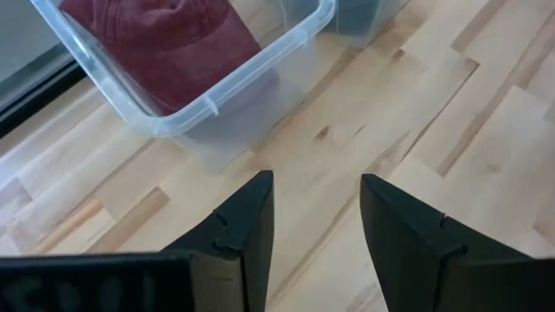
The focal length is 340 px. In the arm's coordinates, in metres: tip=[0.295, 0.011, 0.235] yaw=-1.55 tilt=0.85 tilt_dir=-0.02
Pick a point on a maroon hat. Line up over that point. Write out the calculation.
Maroon hat: pixel (162, 20)
Spot straight below the gripper: (292, 269)
Error right in the picture ≈ -0.121 m
Error up in the picture ≈ 0.195 m
Picture right, in the arm's axes = (cos(yaw), sin(yaw)) = (cos(-1.55), sin(-1.55)) = (0.021, -1.000)
Picture up, in the arm's axes = (-sin(yaw), cos(yaw)) = (1.000, 0.021)
Move = error right × picture right + error up × picture up = -0.121 × (0.021, -1.000) + 0.195 × (1.000, 0.021) = (0.192, 0.125) m
New position = tip + move = (0.295, 0.011) + (0.192, 0.125) = (0.487, 0.136) m
Length of the move = √(0.192² + 0.125²) = 0.229 m
Lined up before moving (within 0.02 m)? 0.229 ≥ 0.02, so no
